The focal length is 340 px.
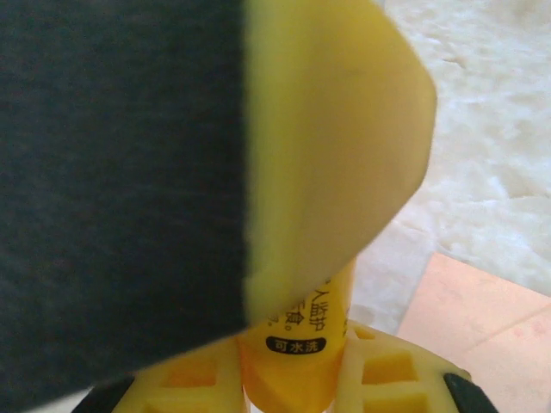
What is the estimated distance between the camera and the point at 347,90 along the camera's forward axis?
1.21 inches

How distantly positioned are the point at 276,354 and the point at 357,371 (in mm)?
16

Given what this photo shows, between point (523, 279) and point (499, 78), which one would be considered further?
point (499, 78)

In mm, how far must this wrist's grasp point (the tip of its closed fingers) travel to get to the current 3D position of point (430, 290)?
250

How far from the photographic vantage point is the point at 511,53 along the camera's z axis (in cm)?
36.6

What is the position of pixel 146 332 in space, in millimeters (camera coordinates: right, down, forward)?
(-12, 12, 32)

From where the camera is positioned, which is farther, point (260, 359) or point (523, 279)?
point (523, 279)

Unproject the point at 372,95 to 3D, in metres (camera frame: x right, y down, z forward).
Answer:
(0.009, -0.011, 0.033)

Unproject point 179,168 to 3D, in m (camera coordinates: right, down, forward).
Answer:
(-0.008, -0.003, 0.028)

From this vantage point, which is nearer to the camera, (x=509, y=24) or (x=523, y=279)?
(x=523, y=279)

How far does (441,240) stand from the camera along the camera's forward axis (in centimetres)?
31.5

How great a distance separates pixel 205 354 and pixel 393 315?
26.9 cm

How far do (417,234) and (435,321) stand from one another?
80 millimetres

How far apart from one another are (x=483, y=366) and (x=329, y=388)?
10.66 inches

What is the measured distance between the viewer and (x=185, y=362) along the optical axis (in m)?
0.067

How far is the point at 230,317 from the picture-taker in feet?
0.106

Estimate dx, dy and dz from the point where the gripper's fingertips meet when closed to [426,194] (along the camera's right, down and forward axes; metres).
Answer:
(0.150, -0.051, 0.243)

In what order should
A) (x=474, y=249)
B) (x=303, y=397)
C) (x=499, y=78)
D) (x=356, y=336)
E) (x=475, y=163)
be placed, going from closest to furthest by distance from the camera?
(x=303, y=397)
(x=356, y=336)
(x=474, y=249)
(x=475, y=163)
(x=499, y=78)

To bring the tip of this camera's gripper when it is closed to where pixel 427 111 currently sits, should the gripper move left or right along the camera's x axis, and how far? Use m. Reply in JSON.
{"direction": "right", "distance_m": 0.020}

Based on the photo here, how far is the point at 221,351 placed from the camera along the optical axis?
7.2 centimetres

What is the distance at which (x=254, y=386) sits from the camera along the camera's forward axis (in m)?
0.062

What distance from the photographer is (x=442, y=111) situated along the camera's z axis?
365 millimetres

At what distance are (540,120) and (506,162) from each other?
0.181 ft

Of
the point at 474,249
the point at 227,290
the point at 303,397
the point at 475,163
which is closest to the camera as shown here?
the point at 227,290

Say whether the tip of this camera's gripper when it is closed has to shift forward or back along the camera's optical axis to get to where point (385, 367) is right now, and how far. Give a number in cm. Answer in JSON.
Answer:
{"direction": "back", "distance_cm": 2.7}

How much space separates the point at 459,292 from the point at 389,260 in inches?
2.51

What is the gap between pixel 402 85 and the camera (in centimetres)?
3.7
